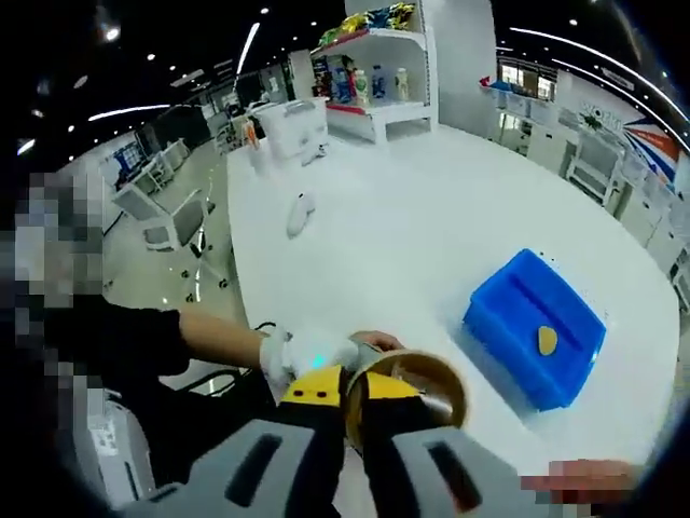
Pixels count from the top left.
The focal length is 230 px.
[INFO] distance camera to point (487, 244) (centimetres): 43.7
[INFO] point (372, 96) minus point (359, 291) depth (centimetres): 66.2
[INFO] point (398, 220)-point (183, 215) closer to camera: point (398, 220)
